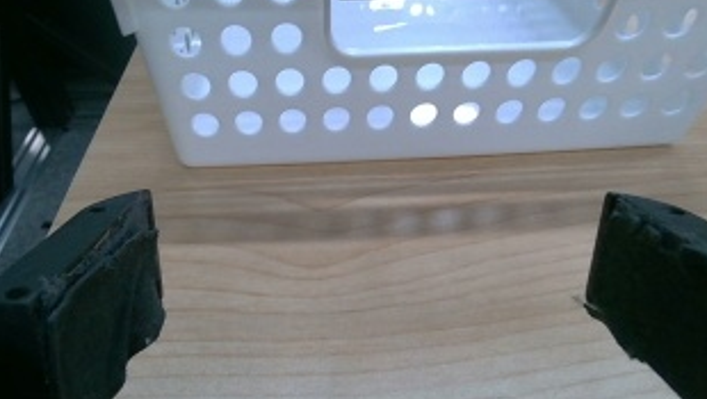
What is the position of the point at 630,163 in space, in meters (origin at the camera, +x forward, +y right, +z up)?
(0.196, 0.106, 0.014)

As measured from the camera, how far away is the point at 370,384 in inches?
4.93

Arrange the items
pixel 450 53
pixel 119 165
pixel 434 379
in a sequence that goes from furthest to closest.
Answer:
pixel 119 165 > pixel 450 53 > pixel 434 379

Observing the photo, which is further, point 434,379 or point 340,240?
point 340,240

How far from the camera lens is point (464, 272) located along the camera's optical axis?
15.3cm

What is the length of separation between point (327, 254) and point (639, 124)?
126 mm

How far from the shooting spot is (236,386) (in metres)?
0.122

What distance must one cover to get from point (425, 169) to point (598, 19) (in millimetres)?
72

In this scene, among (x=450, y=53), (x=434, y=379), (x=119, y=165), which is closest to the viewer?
(x=434, y=379)

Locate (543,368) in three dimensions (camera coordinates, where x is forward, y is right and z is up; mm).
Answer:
(131, 50, -44)

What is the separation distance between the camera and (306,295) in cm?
14.3

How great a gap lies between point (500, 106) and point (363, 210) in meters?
0.059

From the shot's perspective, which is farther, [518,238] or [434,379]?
[518,238]

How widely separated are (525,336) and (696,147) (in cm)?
12.7

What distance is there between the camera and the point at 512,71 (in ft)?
0.537

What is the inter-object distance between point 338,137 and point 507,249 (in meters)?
0.069

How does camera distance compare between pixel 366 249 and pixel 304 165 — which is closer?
pixel 366 249

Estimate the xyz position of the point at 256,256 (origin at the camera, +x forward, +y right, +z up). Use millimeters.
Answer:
(153, -30, -18)

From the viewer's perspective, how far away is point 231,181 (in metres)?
0.176

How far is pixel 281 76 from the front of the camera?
15.7cm

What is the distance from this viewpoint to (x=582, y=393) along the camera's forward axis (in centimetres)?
12.7

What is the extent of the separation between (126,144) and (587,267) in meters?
0.170

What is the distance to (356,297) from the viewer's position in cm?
14.4
